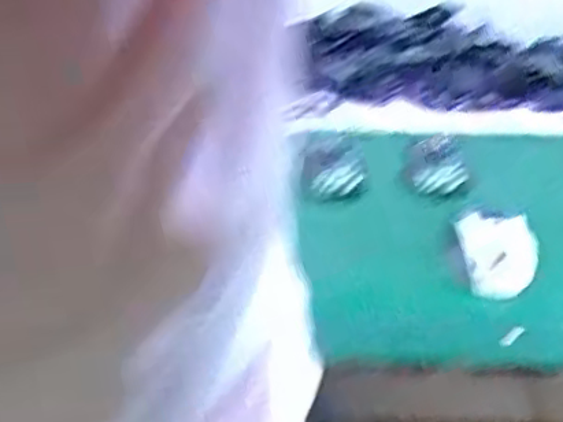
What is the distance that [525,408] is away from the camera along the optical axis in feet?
1.821

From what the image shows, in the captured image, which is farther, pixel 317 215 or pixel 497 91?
pixel 497 91

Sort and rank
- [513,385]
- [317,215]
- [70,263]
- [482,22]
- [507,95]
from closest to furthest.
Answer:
[70,263]
[513,385]
[317,215]
[507,95]
[482,22]

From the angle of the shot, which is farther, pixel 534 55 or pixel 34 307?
pixel 534 55

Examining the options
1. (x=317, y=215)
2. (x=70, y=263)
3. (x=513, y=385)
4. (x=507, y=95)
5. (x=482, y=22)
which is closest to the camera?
(x=70, y=263)

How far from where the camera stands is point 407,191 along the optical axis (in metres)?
0.785

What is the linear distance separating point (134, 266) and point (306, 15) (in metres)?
0.812

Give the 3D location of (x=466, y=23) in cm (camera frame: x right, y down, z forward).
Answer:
(27.0, -27.3, 115.2)

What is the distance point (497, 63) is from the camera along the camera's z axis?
3.562 feet

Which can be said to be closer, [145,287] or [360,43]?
[145,287]

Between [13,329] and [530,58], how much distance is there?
965 mm

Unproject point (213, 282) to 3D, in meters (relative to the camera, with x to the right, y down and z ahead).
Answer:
(-0.023, 0.024, 0.259)

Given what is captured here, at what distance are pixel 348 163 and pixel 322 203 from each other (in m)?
0.069

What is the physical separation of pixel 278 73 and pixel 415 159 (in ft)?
0.890

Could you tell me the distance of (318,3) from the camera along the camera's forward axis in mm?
1008

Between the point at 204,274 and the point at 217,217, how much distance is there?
2.0 cm

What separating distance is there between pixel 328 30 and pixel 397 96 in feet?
0.480

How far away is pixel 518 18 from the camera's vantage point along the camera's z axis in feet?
4.534

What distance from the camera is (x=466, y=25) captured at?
1.152 metres

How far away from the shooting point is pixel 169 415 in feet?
0.927

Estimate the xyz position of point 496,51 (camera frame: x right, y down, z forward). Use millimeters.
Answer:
(302, -224, 1109)

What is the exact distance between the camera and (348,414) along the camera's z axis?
21.41 inches

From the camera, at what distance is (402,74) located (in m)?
1.048
